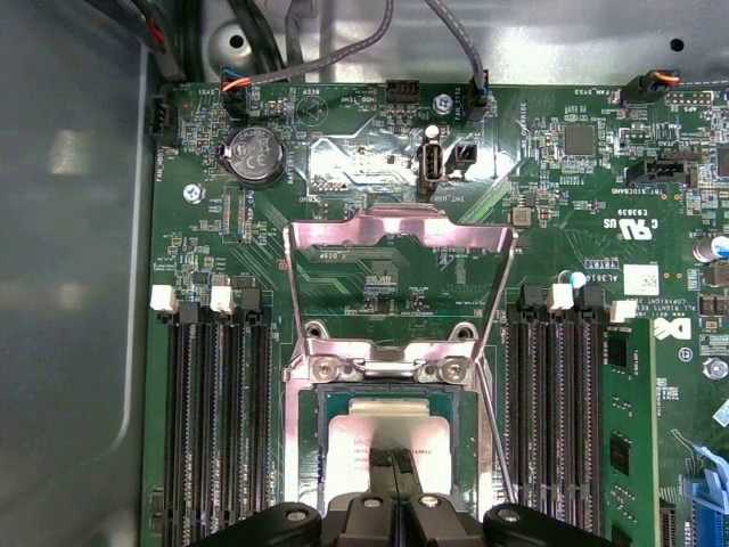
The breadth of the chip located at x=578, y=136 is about 1.1 centimeters.
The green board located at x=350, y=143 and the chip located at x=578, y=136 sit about 8.7 centimeters from each other.
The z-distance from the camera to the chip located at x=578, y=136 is 17.1 centimeters.
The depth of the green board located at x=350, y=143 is 17.2 centimeters.
